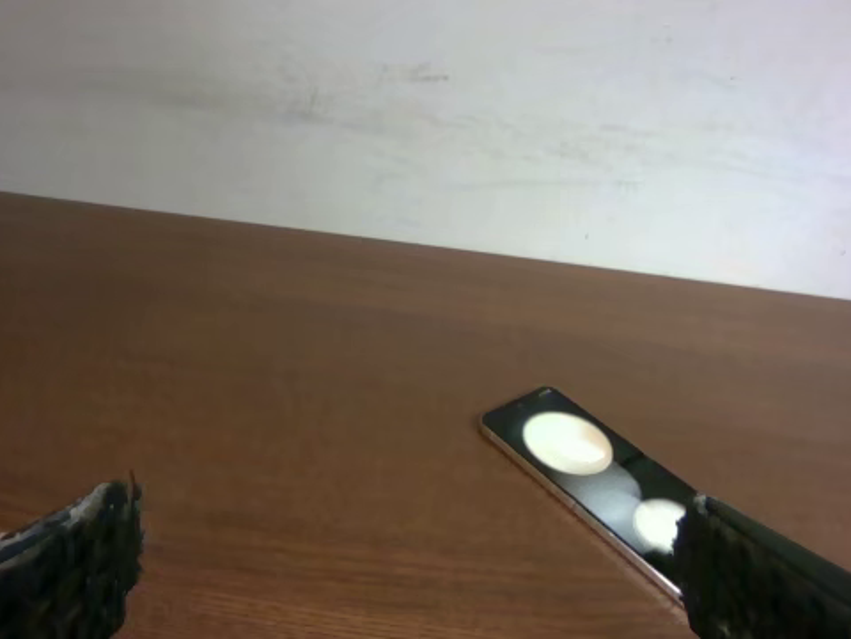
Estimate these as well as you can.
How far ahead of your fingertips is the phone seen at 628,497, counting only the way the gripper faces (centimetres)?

I'd say 18.1 cm.

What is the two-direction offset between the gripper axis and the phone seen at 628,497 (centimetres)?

Move the gripper 12.1 cm to the right and 16.5 cm down.

